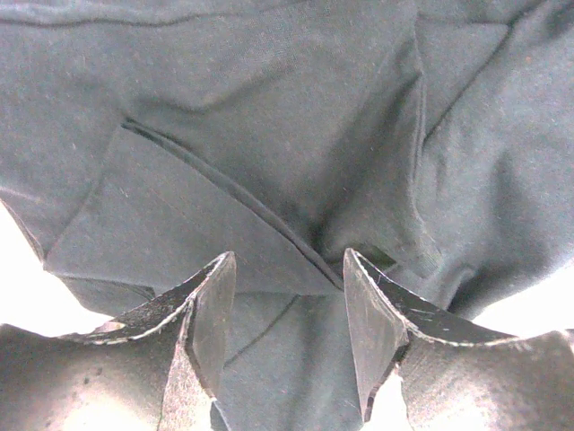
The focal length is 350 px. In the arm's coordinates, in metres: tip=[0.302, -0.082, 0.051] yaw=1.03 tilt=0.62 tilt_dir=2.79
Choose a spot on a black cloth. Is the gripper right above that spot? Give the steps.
Black cloth: at (285, 134)
Spot straight below the gripper: (291, 252)
Offset right in the picture ≈ -0.003 m
Offset up in the picture ≈ 0.052 m
Picture right, in the arm's axes = (cos(yaw), sin(yaw)) = (cos(1.03), sin(1.03)) = (0.515, 0.857)
Picture up, in the arm's axes = (-sin(yaw), cos(yaw)) = (-0.857, 0.515)
Move = offset right * picture right + offset up * picture up = -0.003 * (0.515, 0.857) + 0.052 * (-0.857, 0.515) = (-0.046, 0.024) m
Goal = tip + move = (0.302, -0.082) + (-0.046, 0.024) = (0.256, -0.058) m
Length of the move = sqrt((-0.046)^2 + 0.024^2) = 0.052 m
Lined up (within 0.02 m)? 0.052 >= 0.02, so no
